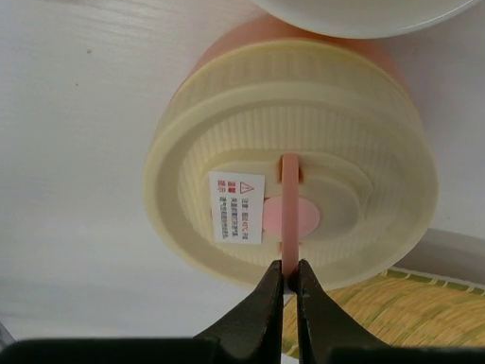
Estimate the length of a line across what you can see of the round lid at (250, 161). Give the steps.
True size ~ 10.4 cm
Endpoints: (147, 158), (434, 168)
Size in the image = sqrt((434 - 147)**2 + (168 - 158)**2) = 287 px
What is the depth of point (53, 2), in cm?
15.6
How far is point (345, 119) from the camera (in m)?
0.122
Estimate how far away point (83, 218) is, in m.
0.255
